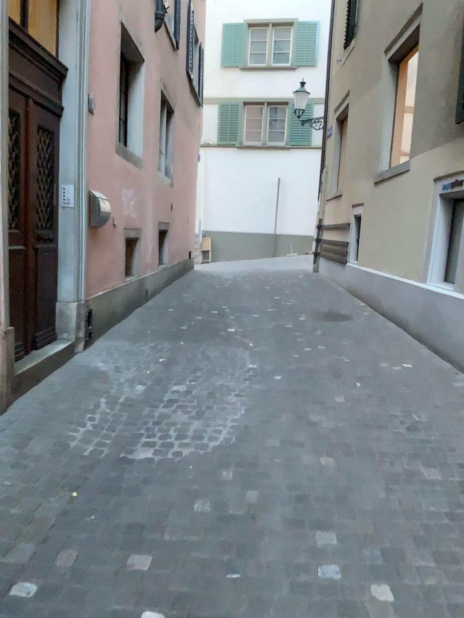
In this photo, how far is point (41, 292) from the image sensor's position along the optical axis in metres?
3.98

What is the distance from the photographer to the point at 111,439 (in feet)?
10.2

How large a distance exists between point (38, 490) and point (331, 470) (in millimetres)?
1507

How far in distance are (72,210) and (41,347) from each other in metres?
1.35

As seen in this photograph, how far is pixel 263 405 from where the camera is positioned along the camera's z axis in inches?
147

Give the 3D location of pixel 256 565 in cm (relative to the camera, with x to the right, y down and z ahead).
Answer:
(10, 105, 206)

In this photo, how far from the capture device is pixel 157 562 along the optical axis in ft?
6.76

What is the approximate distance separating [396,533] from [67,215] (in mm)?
3598

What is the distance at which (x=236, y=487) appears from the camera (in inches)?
103

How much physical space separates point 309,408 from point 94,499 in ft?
5.66

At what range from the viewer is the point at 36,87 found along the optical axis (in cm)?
378

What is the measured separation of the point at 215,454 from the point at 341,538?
944mm

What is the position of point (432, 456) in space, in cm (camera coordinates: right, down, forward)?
(118, 90, 302)

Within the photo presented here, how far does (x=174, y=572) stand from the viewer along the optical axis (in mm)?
2006

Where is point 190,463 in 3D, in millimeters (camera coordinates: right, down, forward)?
(-222, 892, 2859)

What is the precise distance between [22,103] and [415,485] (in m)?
3.38

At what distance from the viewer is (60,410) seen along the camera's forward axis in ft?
11.1

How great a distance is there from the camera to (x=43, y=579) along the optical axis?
6.42 ft
